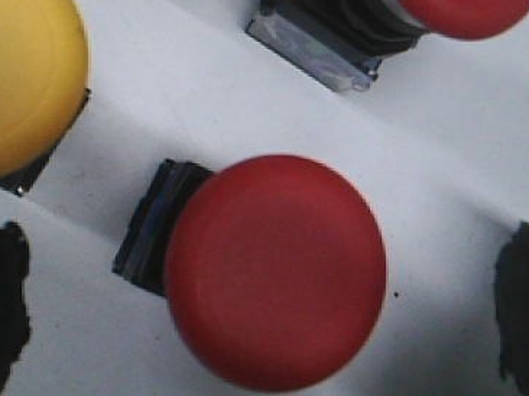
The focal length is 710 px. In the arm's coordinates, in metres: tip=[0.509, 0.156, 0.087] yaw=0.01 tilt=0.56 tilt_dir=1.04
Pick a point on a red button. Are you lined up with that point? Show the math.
Red button: at (276, 247)
Spot straight below the gripper: (262, 316)
Offset right in the image ≈ 0.002 m
Offset up in the image ≈ 0.011 m
Image right, in the arm's axes = (cos(yaw), sin(yaw)) = (cos(0.01), sin(0.01)) = (1.000, 0.010)
Image up, in the arm's axes = (-sin(yaw), cos(yaw)) = (-0.010, 1.000)
Move = offset right * image right + offset up * image up = 0.002 * (1.000, 0.010) + 0.011 * (-0.010, 1.000) = (0.002, 0.011) m
Goal = tip + move = (0.509, 0.156) + (0.002, 0.011) = (0.511, 0.167) m
Length of the move = sqrt(0.002^2 + 0.011^2) = 0.011 m
Lined up (within 0.02 m)? 0.011 < 0.02, so yes
